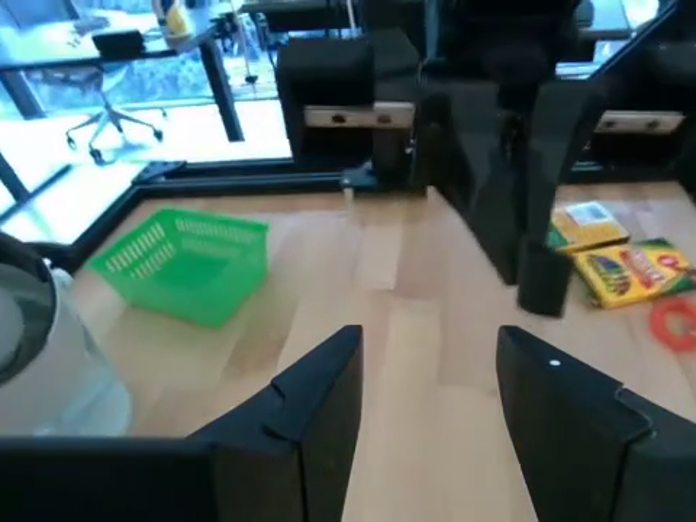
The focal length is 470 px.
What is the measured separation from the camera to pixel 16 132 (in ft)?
11.416

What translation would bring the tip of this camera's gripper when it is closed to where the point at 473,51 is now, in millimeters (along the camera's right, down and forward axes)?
(33, -107, 83)

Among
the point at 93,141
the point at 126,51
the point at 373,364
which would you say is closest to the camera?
the point at 373,364

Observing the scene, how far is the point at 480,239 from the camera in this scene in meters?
0.181

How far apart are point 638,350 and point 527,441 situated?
0.345 meters

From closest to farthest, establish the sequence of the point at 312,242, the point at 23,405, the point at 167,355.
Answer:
the point at 23,405 < the point at 167,355 < the point at 312,242

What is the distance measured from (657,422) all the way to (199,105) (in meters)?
3.819

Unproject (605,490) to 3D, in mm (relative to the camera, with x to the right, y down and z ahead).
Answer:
(35, 31, 60)

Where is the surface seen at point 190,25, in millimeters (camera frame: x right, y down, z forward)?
(-608, -918, 1879)

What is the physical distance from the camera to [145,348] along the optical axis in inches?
18.02

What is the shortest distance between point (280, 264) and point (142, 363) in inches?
6.61

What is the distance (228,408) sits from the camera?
1.274 ft

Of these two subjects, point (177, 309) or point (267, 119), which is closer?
point (177, 309)

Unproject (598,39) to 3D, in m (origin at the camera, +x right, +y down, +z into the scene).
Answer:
(0.460, -0.408, 0.827)

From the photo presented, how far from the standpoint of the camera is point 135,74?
338.7cm

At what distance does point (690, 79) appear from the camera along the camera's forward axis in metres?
0.174

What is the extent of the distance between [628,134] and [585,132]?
0.151ft

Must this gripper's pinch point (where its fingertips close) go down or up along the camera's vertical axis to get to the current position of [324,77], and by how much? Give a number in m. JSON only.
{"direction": "up", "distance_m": 0.091}

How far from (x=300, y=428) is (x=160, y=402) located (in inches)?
15.24

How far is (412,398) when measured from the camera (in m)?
0.365

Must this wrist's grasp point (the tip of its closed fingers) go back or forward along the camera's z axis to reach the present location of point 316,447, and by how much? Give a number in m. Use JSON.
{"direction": "back", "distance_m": 0.044}

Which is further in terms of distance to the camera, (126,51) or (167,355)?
(126,51)

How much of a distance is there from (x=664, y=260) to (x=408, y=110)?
0.355 meters

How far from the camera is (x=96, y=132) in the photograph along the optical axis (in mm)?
3279

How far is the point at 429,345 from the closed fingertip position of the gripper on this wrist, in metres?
0.304

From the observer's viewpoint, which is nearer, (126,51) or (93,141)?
(126,51)

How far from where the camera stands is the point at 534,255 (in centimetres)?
14.9
